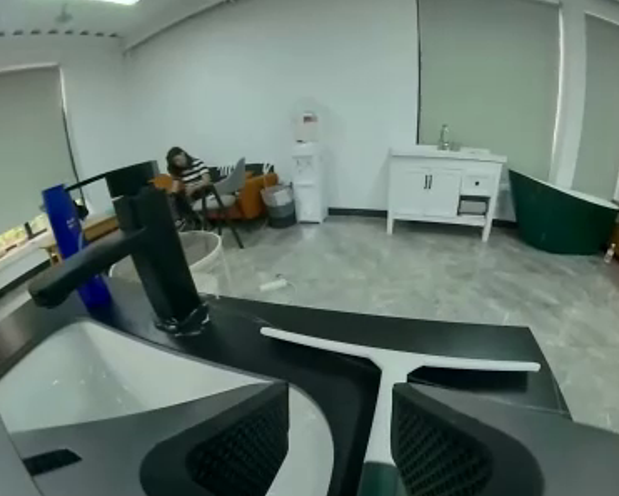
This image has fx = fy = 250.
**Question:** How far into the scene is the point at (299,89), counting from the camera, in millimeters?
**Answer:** 2467 mm.

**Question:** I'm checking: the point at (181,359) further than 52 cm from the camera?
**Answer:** No.

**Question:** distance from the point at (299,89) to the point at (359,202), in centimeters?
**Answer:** 139.7 cm.

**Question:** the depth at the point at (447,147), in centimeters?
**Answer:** 218.7 cm.

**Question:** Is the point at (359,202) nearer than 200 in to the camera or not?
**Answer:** Yes.

